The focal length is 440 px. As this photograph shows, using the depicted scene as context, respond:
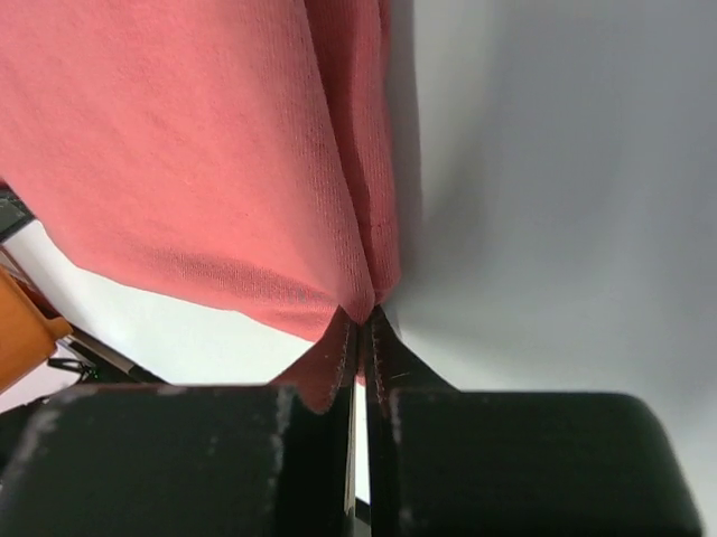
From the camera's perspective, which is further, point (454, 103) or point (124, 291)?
point (124, 291)

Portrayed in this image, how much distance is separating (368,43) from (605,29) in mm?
49

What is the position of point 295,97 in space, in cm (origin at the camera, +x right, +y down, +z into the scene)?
(-1.7, -4.4, 11.3)

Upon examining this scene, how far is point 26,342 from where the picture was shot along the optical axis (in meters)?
0.49

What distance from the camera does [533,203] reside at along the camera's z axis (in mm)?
106

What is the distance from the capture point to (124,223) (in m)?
0.22

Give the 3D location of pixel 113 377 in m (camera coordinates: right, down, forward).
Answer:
(-0.287, 0.126, 0.510)

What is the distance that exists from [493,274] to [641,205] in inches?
1.64

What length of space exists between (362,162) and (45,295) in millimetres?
499

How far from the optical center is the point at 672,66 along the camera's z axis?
0.08 meters

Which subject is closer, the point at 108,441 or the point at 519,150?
the point at 108,441

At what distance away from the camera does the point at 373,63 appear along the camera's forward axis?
10.4 centimetres

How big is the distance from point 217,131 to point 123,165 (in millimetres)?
76

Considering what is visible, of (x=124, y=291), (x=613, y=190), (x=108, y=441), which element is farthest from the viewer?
(x=124, y=291)

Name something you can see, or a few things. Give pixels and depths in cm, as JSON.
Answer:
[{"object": "cloth", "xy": [191, 145], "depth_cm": 15.9}]

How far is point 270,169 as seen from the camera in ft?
0.44

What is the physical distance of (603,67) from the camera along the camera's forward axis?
0.08 meters

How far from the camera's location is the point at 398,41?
0.10m
